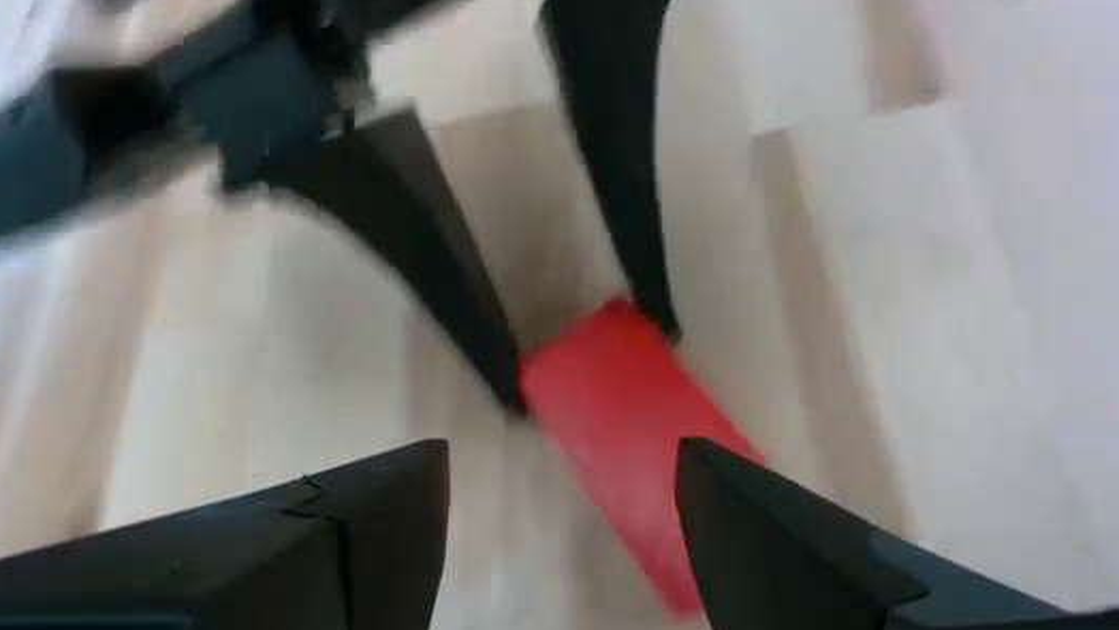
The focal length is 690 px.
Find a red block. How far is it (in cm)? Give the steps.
Position in the image: (622, 404)
Opposite edges: (592, 499), (718, 411)
Apparent span = √((718 − 592)² + (499 − 411)²) = 154 px
True span ≈ 3.1 cm
Distance = focal length × true span / apparent span = 690 × 3.1 / 154 = 13.9 cm
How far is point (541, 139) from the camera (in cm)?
19.5
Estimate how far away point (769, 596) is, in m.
0.076
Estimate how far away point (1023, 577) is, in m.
0.124
